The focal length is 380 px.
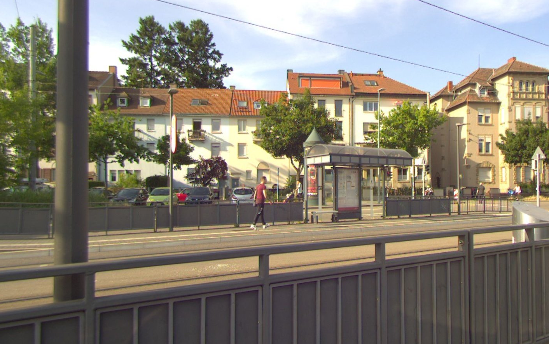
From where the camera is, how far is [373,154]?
14.9 metres

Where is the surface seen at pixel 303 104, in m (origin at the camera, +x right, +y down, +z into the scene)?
(2.98, -6.44, 38.41)

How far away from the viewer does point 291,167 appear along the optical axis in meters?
48.6

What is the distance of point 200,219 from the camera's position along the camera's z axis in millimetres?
13574

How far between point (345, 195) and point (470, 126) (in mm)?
41075

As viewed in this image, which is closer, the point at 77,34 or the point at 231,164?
the point at 77,34

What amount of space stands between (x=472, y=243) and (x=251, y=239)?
19.3 ft

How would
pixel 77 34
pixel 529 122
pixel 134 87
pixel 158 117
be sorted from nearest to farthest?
pixel 77 34 → pixel 529 122 → pixel 158 117 → pixel 134 87

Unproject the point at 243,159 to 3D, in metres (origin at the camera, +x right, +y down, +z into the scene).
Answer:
(-3.76, -1.54, 48.69)

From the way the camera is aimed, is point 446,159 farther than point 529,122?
Yes

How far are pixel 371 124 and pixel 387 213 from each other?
24441mm

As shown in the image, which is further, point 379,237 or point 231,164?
point 231,164

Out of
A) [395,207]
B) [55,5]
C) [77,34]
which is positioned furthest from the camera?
[395,207]

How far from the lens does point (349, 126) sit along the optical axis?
161 feet

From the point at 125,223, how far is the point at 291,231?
5.29m

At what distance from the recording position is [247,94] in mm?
52111

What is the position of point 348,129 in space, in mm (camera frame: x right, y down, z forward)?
(9694, -5217, 49026)

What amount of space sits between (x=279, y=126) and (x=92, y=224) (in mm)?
26464

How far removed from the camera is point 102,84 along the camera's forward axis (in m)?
50.0

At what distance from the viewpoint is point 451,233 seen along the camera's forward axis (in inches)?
457

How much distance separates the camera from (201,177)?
138 ft

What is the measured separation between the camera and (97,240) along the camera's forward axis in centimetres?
986

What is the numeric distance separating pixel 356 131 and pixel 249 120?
13.7m
